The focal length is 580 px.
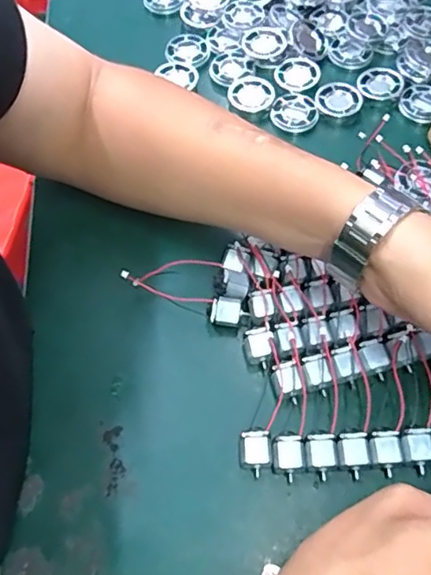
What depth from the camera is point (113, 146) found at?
389 millimetres

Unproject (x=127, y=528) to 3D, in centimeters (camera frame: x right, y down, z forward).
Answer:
(-5.3, 14.4, 34.4)

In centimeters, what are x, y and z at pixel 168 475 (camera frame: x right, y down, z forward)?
(-3.0, 11.8, 36.2)

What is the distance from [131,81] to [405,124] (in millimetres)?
241

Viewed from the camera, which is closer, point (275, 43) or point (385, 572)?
point (385, 572)

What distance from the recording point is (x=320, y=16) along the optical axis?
551 millimetres

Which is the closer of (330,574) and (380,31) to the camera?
(330,574)

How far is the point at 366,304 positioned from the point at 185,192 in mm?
143

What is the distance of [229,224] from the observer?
379mm

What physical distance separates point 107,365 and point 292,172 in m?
0.179

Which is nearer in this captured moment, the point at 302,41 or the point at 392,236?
the point at 392,236

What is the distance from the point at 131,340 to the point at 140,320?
1.6 cm

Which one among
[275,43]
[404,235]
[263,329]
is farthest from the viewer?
[275,43]

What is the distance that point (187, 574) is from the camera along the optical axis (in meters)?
0.331

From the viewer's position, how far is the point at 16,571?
0.335m

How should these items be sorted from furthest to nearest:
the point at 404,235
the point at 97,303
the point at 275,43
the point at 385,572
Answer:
the point at 275,43 → the point at 97,303 → the point at 404,235 → the point at 385,572

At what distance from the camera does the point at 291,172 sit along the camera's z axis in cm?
34.1

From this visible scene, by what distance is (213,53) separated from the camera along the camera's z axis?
53.5cm

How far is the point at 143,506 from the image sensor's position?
0.351 metres

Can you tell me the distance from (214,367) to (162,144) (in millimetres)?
151

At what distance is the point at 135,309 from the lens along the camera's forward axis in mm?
423

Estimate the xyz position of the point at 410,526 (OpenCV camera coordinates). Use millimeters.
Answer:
(81, 100, 238)

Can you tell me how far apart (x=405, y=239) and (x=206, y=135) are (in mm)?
142
